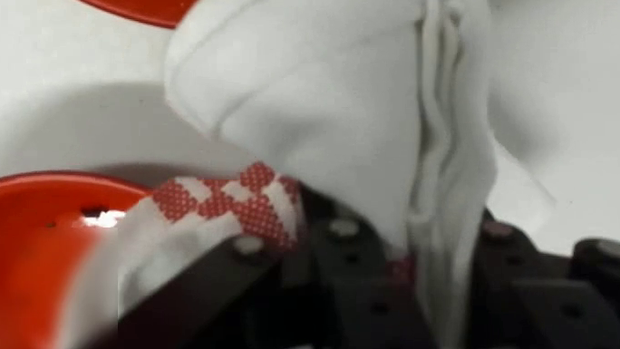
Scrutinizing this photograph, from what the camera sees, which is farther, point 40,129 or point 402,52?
point 40,129

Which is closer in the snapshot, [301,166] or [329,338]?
[329,338]

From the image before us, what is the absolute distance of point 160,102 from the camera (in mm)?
267

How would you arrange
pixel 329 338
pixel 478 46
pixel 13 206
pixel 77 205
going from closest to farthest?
pixel 329 338, pixel 478 46, pixel 13 206, pixel 77 205

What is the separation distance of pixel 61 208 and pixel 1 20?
0.261 feet

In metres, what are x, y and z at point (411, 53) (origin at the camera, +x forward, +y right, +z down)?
(0.137, 0.021, -0.025)

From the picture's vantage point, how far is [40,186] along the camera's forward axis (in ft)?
0.720

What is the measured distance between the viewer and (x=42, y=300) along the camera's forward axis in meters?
0.290

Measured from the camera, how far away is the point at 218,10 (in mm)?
140

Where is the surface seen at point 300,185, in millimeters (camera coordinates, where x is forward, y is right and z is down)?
(143, -2, 2)

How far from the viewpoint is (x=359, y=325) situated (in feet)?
0.318

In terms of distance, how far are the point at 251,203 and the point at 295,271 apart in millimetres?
23

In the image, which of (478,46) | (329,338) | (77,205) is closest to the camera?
(329,338)

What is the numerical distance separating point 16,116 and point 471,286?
0.209 metres

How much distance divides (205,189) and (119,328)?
0.051 m

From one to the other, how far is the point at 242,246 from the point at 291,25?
0.046 metres

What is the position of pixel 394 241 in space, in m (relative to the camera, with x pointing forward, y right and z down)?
(0.136, 0.017, 0.013)

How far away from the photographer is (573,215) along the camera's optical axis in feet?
0.923

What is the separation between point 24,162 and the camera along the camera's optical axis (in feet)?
0.897

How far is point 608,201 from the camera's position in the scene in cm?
27.8

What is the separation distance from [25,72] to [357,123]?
178mm

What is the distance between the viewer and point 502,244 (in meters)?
0.131

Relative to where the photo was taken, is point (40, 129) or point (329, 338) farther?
point (40, 129)
